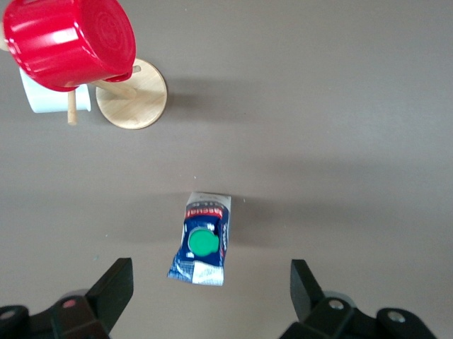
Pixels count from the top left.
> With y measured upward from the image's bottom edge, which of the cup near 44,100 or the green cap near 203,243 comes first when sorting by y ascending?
The green cap
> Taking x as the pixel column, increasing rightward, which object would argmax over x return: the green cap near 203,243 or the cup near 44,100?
The green cap
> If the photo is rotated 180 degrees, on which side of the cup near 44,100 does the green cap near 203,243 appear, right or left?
Left
